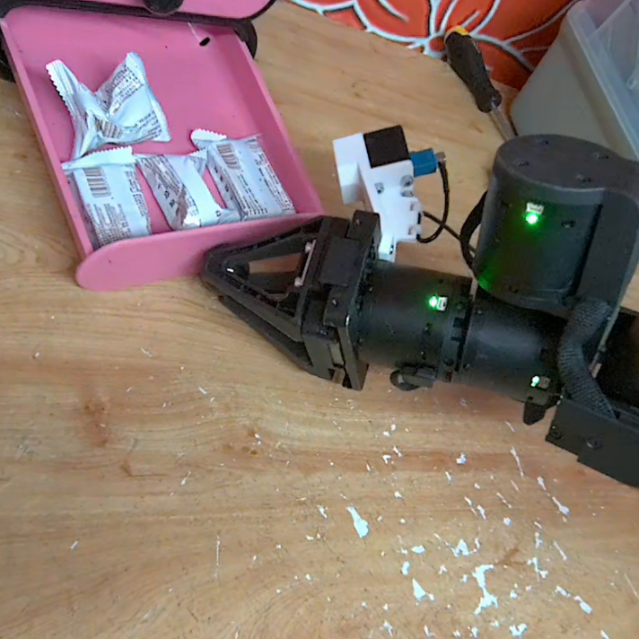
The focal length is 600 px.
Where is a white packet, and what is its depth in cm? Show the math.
Pixel: (115, 115)
Endpoints: (67, 109), (153, 92)
Span in the image = sqrt((153 - 67)^2 + (109 - 92)^2) = 88 px
Physical span: about 5.8 cm
Distance = focal length * physical span / span in the image = 600 * 5.8 / 88 = 39.5 cm
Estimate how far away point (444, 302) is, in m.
0.322
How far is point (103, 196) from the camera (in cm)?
36.1
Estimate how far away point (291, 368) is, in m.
0.396
